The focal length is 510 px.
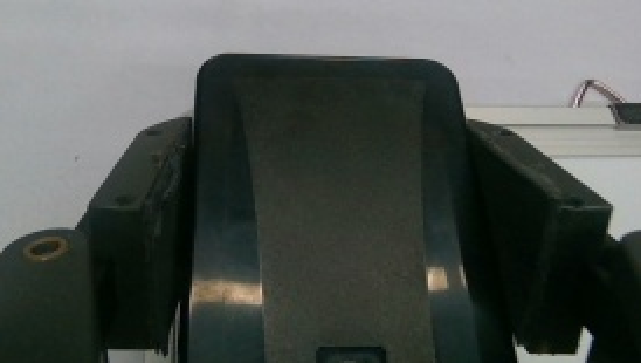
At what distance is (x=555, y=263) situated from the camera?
72 mm

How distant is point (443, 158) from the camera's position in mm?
88

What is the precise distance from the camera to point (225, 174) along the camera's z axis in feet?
0.267

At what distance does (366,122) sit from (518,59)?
12.7 cm

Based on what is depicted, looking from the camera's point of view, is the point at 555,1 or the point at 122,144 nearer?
the point at 122,144

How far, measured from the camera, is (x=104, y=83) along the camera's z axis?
0.159m

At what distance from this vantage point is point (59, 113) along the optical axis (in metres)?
0.151

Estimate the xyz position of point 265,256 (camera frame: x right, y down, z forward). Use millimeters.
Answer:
(-8, 11, 75)

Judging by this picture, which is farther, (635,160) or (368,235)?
(635,160)

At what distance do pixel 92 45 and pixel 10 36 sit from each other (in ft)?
0.092

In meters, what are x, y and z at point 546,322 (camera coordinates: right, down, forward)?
(0.031, 0.020, 0.076)

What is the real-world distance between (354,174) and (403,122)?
0.014 meters

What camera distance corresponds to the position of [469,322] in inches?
2.99

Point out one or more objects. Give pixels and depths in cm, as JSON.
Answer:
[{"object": "black block", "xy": [324, 256], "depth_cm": 7.6}]

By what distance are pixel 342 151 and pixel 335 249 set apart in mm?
17

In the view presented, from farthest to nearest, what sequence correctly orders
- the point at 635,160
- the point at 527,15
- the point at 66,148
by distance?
the point at 527,15 → the point at 635,160 → the point at 66,148

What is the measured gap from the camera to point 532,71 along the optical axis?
0.191 m

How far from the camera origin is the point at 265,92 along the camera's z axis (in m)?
0.090
